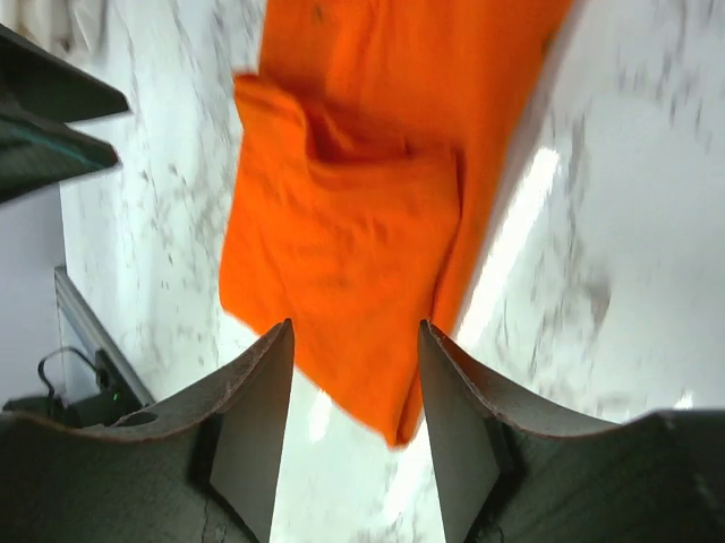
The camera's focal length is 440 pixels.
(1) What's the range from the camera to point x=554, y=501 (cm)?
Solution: about 5.3 cm
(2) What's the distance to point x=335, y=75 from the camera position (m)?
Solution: about 0.229 m
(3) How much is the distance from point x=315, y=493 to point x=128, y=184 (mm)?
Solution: about 364 mm
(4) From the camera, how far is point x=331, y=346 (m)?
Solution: about 0.263 m
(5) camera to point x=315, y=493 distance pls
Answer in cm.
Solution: about 34.3 cm
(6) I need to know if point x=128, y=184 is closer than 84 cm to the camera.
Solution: yep
